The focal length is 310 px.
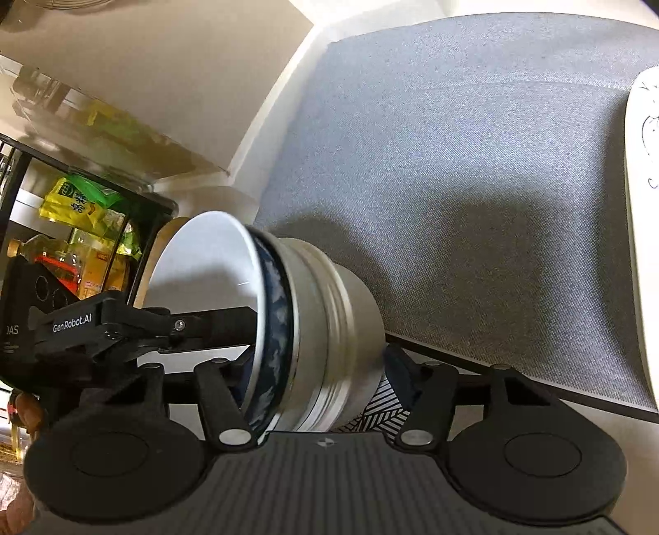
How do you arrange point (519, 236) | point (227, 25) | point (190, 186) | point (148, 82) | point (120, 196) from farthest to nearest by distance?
1. point (120, 196)
2. point (190, 186)
3. point (227, 25)
4. point (148, 82)
5. point (519, 236)

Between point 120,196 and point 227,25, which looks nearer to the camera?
point 227,25

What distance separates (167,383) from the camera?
0.079 meters

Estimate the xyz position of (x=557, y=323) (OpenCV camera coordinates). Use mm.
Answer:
(116, 25, 122)

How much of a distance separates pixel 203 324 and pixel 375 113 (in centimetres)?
22.2

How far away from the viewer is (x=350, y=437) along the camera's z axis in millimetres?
57

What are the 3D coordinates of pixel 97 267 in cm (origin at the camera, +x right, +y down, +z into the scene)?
(-38.5, -1.1, 40.2)

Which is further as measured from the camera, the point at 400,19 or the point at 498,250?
the point at 400,19

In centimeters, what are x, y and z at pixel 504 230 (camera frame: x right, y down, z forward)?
(10.1, -2.5, 15.4)

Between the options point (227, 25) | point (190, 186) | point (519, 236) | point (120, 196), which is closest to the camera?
point (519, 236)

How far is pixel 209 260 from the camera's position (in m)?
0.165

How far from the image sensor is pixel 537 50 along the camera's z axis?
154 millimetres

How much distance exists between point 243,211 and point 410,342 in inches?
9.21

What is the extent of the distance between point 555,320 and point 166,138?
0.310 metres

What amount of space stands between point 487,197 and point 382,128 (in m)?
0.115

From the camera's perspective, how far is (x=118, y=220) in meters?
0.423

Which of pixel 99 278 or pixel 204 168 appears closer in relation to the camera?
pixel 204 168

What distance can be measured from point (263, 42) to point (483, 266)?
30.3 centimetres

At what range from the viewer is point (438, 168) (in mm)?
193

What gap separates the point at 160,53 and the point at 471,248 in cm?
29.1

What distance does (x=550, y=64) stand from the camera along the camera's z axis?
0.147 metres

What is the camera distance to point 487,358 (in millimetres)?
142

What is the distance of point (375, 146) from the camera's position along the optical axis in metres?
0.235
